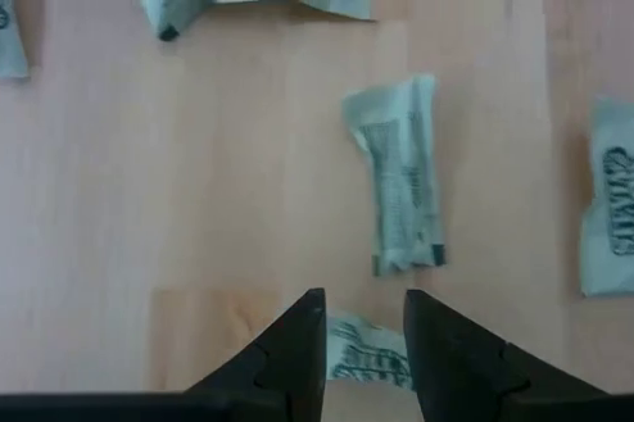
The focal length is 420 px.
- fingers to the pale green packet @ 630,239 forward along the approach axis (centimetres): 2.0
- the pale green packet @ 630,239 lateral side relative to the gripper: right
